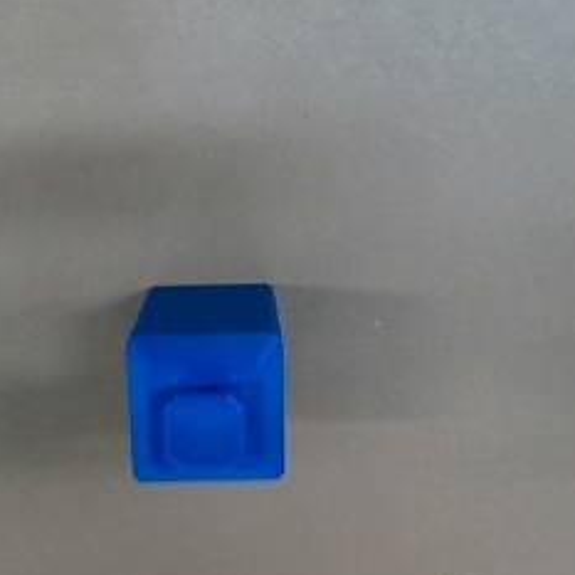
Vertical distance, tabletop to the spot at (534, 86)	0 cm
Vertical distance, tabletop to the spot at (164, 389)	7 cm
